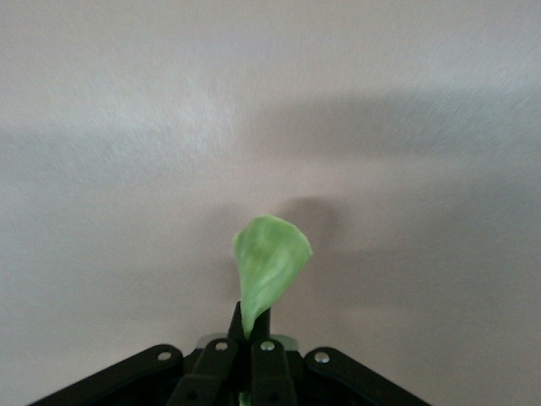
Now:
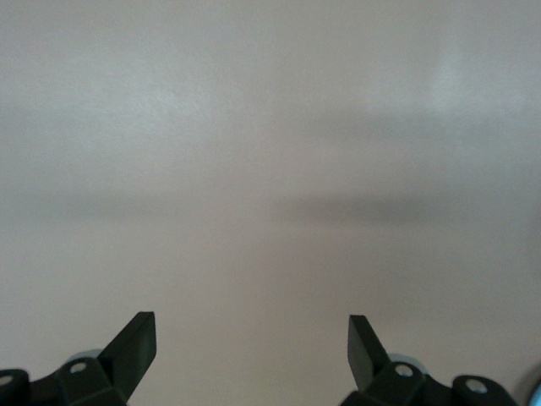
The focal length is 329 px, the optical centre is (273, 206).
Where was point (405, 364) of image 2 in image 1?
on the gripper
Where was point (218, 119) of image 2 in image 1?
[116, 76]
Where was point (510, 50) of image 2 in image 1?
out of view
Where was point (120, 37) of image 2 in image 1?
out of view
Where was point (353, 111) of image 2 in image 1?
[412, 23]
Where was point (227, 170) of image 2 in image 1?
[151, 183]
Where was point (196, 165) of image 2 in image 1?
[87, 178]
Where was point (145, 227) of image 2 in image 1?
[12, 309]
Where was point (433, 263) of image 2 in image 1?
out of view
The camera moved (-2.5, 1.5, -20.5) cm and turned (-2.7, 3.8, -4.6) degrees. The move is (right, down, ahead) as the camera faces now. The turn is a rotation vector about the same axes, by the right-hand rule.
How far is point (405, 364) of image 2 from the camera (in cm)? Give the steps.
Match in image 1: it moves with the camera, so can't triangulate
Estimated depth ~ 10.7 cm
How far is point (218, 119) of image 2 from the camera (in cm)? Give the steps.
Match in image 1: (116, 76)
Lens distortion: small
With the camera's turn undone = (116, 76) rotated by (2.7, -3.8, 4.6) degrees = (97, 39)
Shift in x = 97 - 218 = -121 px
Pixels from centre = 97 - 273 = -176 px
Depth = (focal length * move right - pixels from centre * move ahead) / shift = (329 * (-2.5) - (-176) * (-20.5)) / (-121) = (-822.5 - 3608) / (-121) = -4430.5 / (-121) = 36.6 cm
